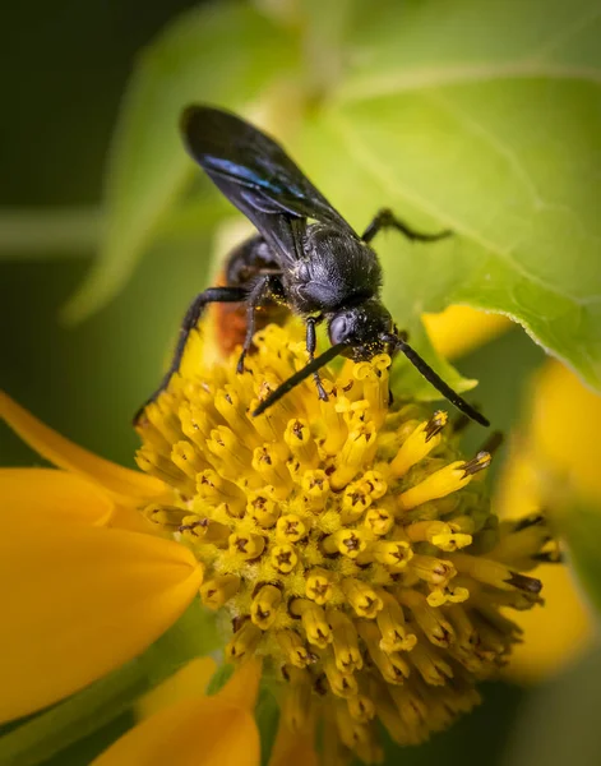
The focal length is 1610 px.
Input: How much distance separates the camera from the black wasp at (x=295, y=254), in centimeters?
Output: approx. 7.0 centimetres
